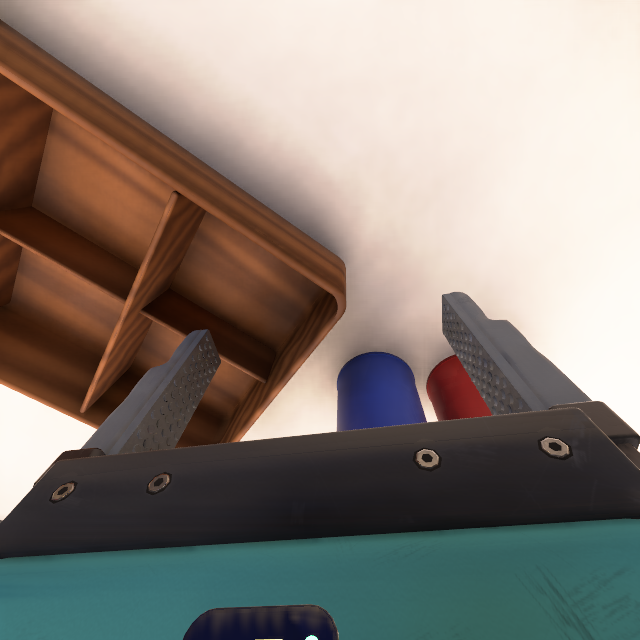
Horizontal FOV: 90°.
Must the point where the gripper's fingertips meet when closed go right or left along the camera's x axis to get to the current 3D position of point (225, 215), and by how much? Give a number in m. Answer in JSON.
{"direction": "left", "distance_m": 0.040}

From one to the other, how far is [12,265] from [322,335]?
201 millimetres

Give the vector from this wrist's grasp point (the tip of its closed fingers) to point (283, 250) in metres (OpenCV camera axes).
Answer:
(-0.018, -0.035, -0.016)

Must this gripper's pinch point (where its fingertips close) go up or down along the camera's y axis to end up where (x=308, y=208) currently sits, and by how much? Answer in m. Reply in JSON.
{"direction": "up", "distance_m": 0.067}

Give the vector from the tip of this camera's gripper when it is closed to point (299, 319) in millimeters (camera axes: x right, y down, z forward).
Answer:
(-15, -5, 53)

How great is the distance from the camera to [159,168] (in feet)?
0.407

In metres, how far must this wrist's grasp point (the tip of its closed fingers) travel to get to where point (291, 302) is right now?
0.055

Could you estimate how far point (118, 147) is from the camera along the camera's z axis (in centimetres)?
12.1

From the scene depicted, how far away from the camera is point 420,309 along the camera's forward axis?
0.663 ft

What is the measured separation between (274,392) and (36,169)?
176 millimetres

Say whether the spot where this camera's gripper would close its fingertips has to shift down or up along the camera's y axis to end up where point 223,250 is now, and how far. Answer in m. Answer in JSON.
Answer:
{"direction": "up", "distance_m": 0.046}

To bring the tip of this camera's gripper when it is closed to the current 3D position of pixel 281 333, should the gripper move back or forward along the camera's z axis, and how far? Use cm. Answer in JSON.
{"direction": "forward", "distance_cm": 6.0}

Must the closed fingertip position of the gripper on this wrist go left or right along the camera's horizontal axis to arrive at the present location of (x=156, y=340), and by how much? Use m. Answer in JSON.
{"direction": "left", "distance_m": 0.116}

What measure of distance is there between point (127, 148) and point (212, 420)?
186mm

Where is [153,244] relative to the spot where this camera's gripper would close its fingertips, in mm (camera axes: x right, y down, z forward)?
(-75, -38, -13)

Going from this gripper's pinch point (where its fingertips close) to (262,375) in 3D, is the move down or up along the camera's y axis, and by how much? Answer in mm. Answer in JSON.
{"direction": "down", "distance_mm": 28}

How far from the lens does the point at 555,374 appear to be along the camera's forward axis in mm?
85

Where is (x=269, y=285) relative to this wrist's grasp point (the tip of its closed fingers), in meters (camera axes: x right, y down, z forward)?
(-0.033, -0.026, 0.045)

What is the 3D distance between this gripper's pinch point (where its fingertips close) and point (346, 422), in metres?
0.058

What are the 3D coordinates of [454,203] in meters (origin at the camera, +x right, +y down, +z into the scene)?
(0.073, -0.063, 0.172)
